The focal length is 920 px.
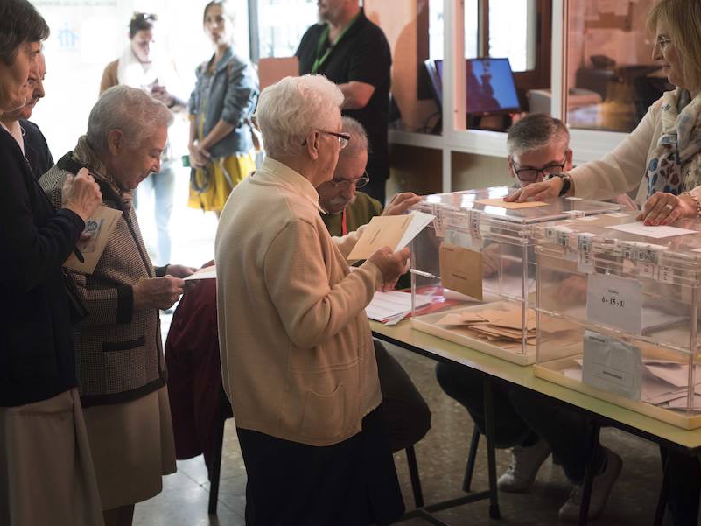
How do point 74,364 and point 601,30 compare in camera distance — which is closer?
point 74,364

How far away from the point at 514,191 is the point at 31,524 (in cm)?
157

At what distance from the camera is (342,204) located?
10.1 feet

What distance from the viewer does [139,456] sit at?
2.42 metres

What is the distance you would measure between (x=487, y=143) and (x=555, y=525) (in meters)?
2.36

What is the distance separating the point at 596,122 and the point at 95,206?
107 inches

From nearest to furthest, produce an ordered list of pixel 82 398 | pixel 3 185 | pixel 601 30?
pixel 3 185
pixel 82 398
pixel 601 30

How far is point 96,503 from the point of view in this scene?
221 centimetres

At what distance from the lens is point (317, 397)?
2.12 meters

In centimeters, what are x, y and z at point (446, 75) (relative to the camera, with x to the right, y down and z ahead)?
(53, -103, 506)

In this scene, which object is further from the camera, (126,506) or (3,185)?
(126,506)

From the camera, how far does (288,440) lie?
216 centimetres

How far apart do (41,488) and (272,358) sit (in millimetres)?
614

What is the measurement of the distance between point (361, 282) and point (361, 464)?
0.47 m

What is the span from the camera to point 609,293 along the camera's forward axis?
202cm

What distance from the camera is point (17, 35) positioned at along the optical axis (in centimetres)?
193

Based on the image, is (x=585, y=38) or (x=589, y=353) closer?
(x=589, y=353)

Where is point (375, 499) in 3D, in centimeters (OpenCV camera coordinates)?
(6, 58, 227)

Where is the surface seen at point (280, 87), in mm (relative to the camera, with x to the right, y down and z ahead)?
(-158, -397, 2073)

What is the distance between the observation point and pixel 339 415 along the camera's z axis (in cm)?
215

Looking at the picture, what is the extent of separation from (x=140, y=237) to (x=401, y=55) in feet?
11.1

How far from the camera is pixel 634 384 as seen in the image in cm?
201

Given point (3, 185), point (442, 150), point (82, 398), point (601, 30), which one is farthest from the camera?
point (442, 150)
